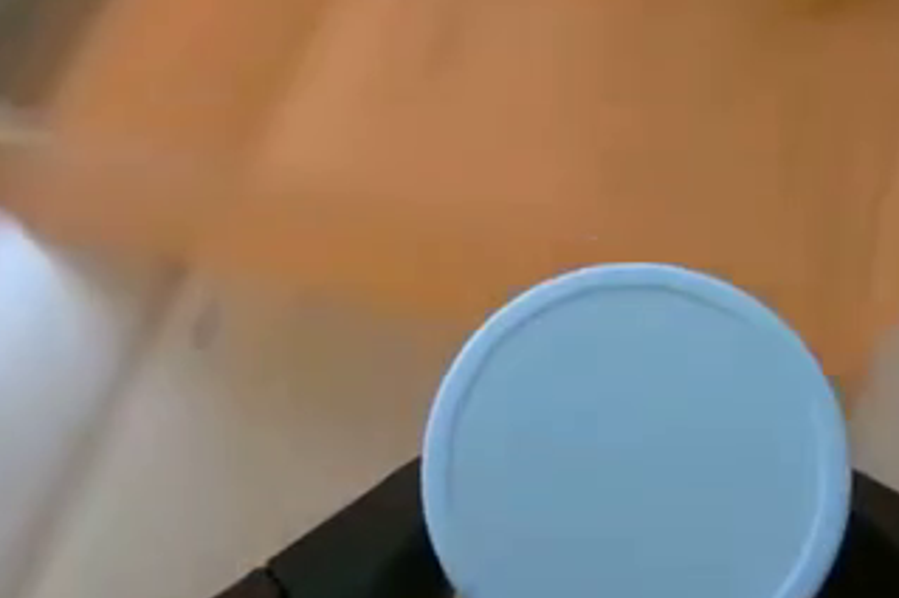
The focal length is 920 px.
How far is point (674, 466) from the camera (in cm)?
7.8
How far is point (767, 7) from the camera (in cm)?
23.7
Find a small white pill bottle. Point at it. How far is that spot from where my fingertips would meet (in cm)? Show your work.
Where the fingertips would meet: pixel (643, 508), depth: about 11.0 cm
Small white pill bottle: pixel (638, 475), depth: about 7.8 cm
Forward = object depth - fingertip depth = 7.8 - 11.0 = -3.2 cm
Right of the fingertips: about -0.3 cm
Down from the fingertips: about -0.8 cm
Straight-line distance = sqrt(forward^2 + right^2 + down^2) = sqrt((-3.2)^2 + (-0.3)^2 + (-0.8)^2) = 3.3 cm
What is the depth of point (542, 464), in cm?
7.8
